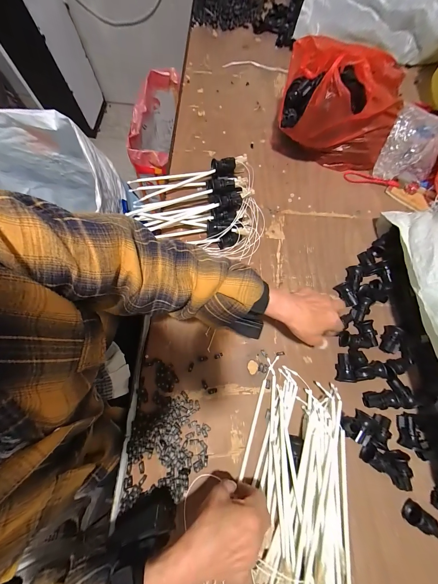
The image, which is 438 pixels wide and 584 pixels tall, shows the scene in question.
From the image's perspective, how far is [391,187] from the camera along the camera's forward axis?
0.50 metres

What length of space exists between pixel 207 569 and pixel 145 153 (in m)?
0.82

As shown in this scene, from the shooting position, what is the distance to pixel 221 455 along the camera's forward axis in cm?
35.7

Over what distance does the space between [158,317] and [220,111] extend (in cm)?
51.8

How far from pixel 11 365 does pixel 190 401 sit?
10.47 inches

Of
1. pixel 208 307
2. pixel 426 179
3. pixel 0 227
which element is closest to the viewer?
pixel 0 227

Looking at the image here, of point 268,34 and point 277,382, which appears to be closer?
point 277,382

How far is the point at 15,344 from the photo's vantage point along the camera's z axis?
173mm

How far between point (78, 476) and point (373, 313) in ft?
1.68

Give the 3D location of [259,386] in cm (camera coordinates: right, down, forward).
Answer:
(7.0, 16.2, 39.1)

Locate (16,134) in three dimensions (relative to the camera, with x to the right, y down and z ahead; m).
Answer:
(-0.430, -0.335, 0.483)

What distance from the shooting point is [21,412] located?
6.43 inches

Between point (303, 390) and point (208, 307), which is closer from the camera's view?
point (208, 307)

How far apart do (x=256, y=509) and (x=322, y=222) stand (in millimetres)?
496

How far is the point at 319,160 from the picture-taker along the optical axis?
1.680 feet

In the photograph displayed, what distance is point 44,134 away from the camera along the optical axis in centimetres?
48.4

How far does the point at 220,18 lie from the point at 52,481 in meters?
1.05

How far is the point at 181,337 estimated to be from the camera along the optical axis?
403 mm

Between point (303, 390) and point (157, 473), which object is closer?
point (157, 473)

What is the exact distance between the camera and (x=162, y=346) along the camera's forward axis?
0.40 metres

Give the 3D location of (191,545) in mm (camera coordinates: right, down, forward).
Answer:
(-29, 270, 242)

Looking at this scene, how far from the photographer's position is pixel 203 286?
0.27 meters

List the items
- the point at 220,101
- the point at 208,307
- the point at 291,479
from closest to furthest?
the point at 208,307 < the point at 291,479 < the point at 220,101
